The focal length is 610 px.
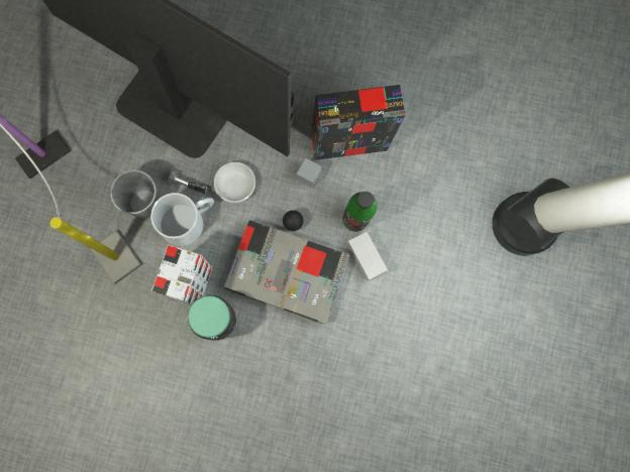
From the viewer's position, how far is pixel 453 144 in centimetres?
130.8

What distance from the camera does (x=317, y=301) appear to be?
3.951ft

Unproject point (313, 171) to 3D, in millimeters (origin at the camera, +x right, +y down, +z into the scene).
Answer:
(-4, -129, 1242)

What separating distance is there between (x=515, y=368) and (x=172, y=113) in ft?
2.825

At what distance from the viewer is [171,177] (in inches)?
48.83

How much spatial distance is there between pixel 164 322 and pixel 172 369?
0.095 meters

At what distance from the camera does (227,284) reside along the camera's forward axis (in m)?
1.202

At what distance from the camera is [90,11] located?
1.059 m

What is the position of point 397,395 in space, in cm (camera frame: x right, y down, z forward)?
(16.0, 31.2, 120.5)

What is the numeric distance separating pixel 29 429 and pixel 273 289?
0.542 metres

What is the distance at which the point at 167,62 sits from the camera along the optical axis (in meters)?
1.070

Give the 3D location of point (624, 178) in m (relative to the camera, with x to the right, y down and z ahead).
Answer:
(0.442, -0.083, 0.904)

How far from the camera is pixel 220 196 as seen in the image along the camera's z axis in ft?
4.070

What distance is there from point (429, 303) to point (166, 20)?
72.4 cm

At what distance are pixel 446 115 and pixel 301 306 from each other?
512 mm

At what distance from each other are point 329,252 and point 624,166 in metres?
0.647

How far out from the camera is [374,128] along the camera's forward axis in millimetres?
1150

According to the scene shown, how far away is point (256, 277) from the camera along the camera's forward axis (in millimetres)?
1207
